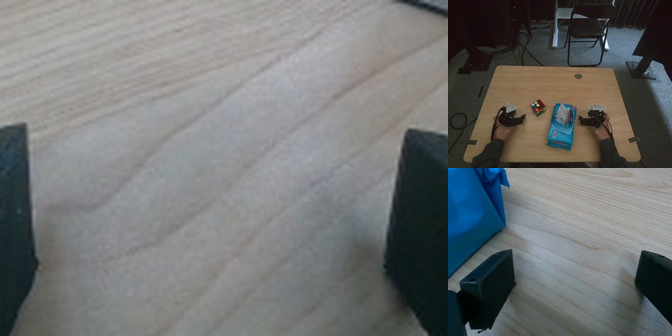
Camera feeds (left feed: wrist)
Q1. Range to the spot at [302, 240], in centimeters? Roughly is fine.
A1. 11 cm

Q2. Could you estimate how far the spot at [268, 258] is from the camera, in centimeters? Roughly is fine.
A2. 11 cm

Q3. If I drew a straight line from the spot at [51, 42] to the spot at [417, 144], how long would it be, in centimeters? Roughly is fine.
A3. 7 cm

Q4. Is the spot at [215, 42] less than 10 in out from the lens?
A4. yep

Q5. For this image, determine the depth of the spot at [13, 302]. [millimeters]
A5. 81 mm

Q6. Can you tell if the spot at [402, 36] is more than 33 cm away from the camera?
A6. nope

